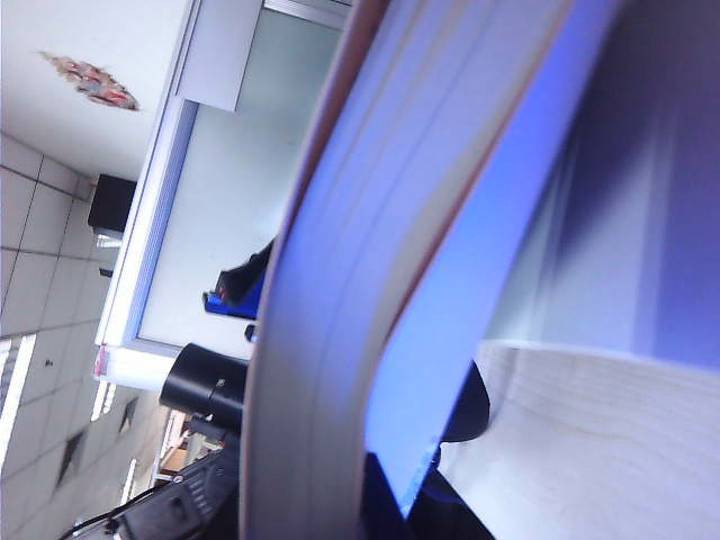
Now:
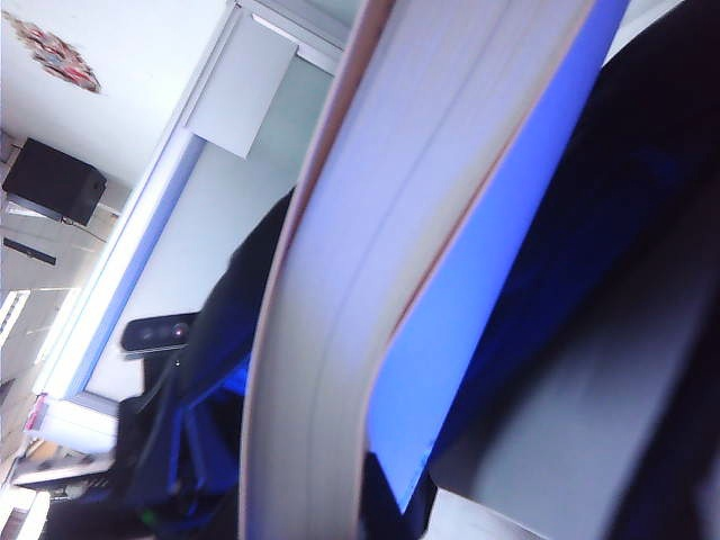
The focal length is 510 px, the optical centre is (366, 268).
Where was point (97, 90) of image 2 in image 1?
[136, 107]
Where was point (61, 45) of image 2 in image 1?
[94, 71]
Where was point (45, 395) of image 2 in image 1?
[105, 345]
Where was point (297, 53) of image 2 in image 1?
[264, 5]
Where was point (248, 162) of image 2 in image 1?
[237, 116]
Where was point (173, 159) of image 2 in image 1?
[172, 125]
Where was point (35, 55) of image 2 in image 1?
[78, 87]
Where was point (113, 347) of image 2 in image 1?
[155, 298]
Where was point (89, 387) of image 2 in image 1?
[141, 334]
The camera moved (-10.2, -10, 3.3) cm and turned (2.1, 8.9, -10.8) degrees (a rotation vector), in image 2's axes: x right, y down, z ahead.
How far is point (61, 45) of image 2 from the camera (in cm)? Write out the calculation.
Match in image 1: (94, 71)
Lens distortion: small
Without the rotation = (94, 71) rotated by (-2.1, -8.9, 10.8) degrees = (34, 16)
Parallax in y = 16 - 45 = -29 px
Pixels from centre = 16 - 268 = -252 px
Depth = (focal length * move down - pixels from centre * move ahead) / parallax = (510 * (-10) - (-252) * 3.3) / (-29) = (-5100 - (-831.6)) / (-29) = -4268.4 / (-29) = 147.2 cm
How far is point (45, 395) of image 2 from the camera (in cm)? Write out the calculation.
Match in image 1: (105, 345)
Lens distortion: small
Without the rotation = (105, 345) rotated by (-2.1, -8.9, 10.8) degrees = (-19, 309)
Parallax in y = 309 - 395 = -86 px
Pixels from centre = 309 - 268 = 41 px
Depth = (focal length * move down - pixels from centre * move ahead) / parallax = (510 * (-10) - 41 * 3.3) / (-86) = (-5100 - 135.3) / (-86) = -5235.3 / (-86) = 60.9 cm
